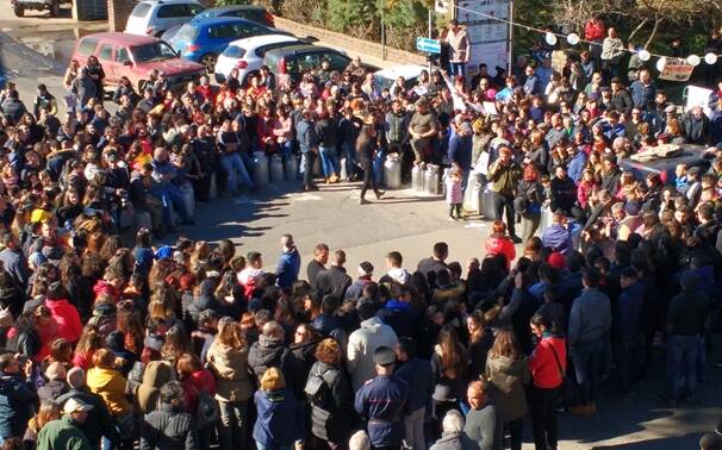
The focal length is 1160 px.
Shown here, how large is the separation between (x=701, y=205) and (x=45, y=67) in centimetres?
2202

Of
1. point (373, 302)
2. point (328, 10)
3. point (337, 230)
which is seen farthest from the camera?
point (328, 10)

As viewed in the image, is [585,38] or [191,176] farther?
[585,38]

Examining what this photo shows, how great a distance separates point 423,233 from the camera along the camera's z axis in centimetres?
1833

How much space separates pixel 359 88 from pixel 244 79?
4.76 meters

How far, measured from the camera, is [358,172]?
817 inches

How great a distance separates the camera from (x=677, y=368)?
12.2 m

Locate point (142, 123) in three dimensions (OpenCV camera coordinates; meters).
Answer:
(-3.75, -1.75, 19.91)

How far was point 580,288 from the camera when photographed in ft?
40.3

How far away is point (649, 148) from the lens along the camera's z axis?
57.9 ft

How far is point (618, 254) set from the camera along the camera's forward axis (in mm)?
12852

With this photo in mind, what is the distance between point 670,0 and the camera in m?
27.1

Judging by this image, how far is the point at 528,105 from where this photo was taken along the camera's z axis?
20.6 meters

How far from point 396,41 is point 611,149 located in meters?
14.6

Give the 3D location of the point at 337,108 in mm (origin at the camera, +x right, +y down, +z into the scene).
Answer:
(-420, -2098, 20969)

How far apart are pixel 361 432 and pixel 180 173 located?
1034 centimetres

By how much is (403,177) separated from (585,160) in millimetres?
4039

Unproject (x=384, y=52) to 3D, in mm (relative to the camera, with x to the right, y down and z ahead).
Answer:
(624, -4627, 31203)

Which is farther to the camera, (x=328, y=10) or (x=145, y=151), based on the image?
(x=328, y=10)

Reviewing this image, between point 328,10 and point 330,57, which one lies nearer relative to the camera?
point 330,57

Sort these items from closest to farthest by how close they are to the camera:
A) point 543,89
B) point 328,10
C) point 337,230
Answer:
point 337,230
point 543,89
point 328,10

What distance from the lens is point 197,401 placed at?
1005 cm

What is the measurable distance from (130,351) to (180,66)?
16559 mm
